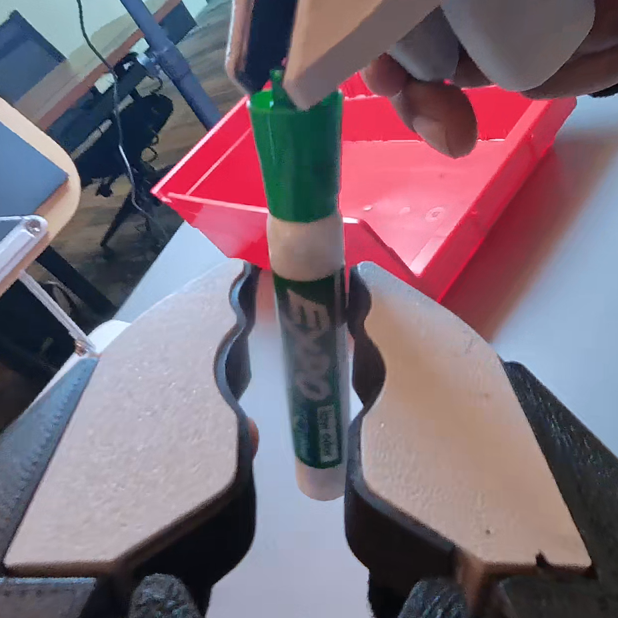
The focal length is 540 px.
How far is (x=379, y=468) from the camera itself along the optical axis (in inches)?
2.95

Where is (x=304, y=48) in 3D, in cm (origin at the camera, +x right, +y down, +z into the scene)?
(-0.1, -4.3, 8.8)

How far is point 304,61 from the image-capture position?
3.48 inches

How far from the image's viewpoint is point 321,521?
0.311 m

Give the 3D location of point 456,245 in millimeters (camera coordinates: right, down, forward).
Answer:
(94, -41, 345)

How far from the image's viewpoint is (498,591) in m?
0.062

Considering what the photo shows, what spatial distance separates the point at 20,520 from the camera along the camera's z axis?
6.7 centimetres

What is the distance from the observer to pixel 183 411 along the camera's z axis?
84 millimetres

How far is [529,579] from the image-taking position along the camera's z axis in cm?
6.2

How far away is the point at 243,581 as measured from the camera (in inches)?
12.25

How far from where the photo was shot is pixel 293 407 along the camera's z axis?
142 millimetres
